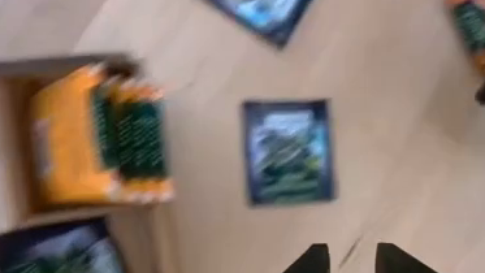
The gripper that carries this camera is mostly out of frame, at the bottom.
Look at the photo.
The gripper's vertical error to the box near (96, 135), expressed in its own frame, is 0.010 meters up.
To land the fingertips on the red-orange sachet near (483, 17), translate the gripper 0.140 meters right, 0.072 meters up and 0.281 meters forward.
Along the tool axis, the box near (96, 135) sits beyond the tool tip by 0.108 meters.
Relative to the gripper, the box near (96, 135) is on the left.
